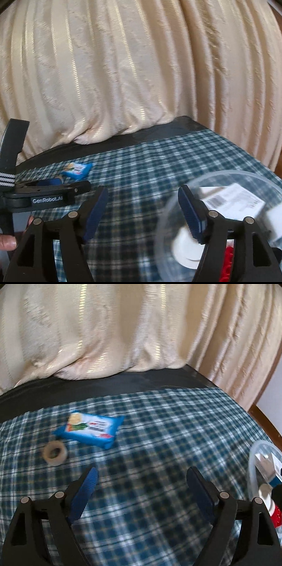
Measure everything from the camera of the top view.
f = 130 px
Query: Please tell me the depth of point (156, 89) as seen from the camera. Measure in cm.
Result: 52.3 centimetres
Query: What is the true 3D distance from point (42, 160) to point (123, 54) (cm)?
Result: 55.8 centimetres
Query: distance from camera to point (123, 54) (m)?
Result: 0.436 metres
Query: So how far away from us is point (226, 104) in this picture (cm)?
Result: 53.5 centimetres
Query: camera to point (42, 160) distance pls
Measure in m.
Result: 0.474 metres
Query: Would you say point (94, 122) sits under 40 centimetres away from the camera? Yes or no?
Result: No
